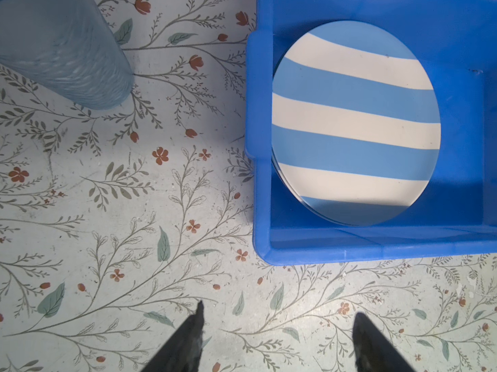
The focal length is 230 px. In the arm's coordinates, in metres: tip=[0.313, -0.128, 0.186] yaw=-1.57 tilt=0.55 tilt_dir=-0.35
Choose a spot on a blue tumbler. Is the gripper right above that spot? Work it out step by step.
Blue tumbler: pixel (54, 52)
Where the gripper would land: (241, 250)
Error right in the image ≈ -0.124 m
Error up in the image ≈ 0.137 m
Image right, in the arm's axes = (cos(yaw), sin(yaw)) = (cos(-1.57), sin(-1.57)) = (0.001, -1.000)
Image up, in the arm's axes = (-sin(yaw), cos(yaw)) = (1.000, 0.001)
Move = error right * image right + error up * image up = -0.124 * (0.001, -1.000) + 0.137 * (1.000, 0.001) = (0.137, 0.124) m
Target = tip + move = (0.313, -0.128) + (0.137, 0.124) = (0.450, -0.004) m
Distance to move = sqrt(0.137^2 + 0.124^2) = 0.185 m
Lined up (within 0.02 m)? 0.185 >= 0.02, so no
